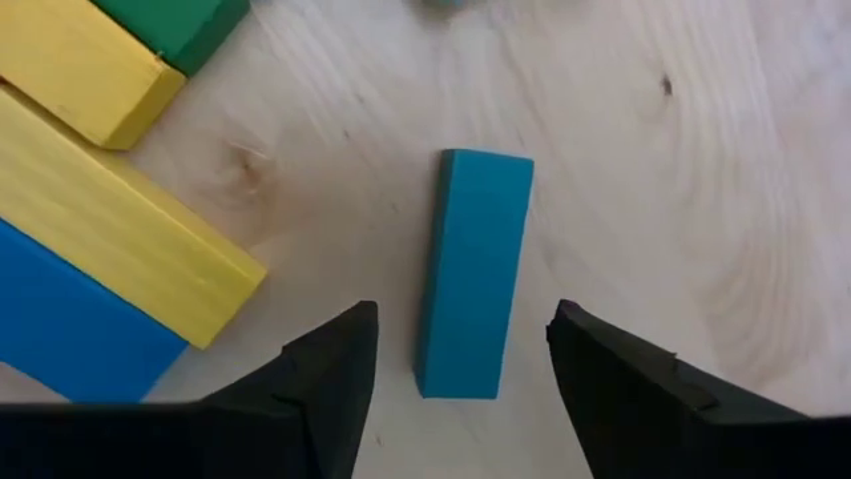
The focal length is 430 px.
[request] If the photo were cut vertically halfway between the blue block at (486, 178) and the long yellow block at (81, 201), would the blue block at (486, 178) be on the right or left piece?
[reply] right
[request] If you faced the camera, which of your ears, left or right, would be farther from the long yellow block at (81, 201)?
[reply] left
